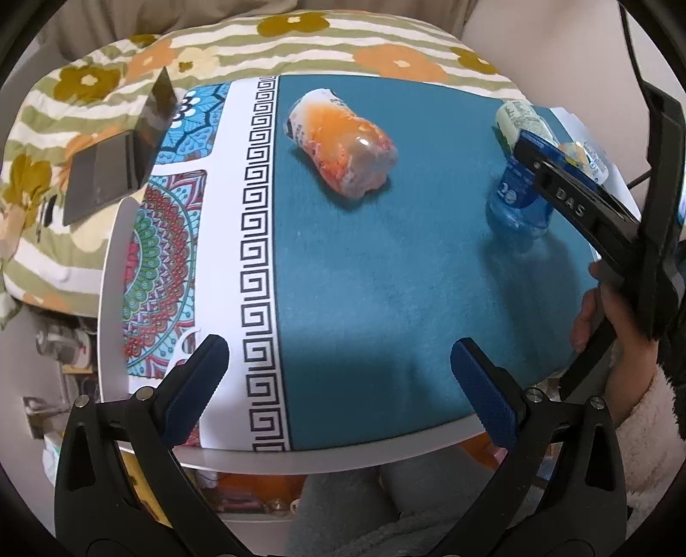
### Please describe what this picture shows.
A wide-angle view from above shows a desk with a teal and patterned covering, on which several containers rest, while a hand holds a black device and a bed with floral striped bedding lies behind.

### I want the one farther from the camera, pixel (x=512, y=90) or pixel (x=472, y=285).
pixel (x=512, y=90)

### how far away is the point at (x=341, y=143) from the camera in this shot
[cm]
17.1 centimetres

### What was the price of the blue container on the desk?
The photo cannot show that.

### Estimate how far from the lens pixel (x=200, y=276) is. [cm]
18.0 centimetres

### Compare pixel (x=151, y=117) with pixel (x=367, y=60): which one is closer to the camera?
pixel (x=151, y=117)

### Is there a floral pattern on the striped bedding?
Yes, the striped bedding has a floral pattern.

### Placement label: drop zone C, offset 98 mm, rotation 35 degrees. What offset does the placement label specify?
98 mm

